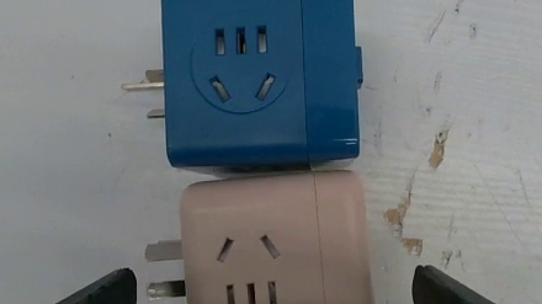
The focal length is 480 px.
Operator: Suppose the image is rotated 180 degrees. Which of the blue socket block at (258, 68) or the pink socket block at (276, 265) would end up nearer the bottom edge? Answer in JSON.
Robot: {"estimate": "the blue socket block"}
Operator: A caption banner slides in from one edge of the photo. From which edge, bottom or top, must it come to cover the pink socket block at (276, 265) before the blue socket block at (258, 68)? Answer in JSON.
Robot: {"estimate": "bottom"}
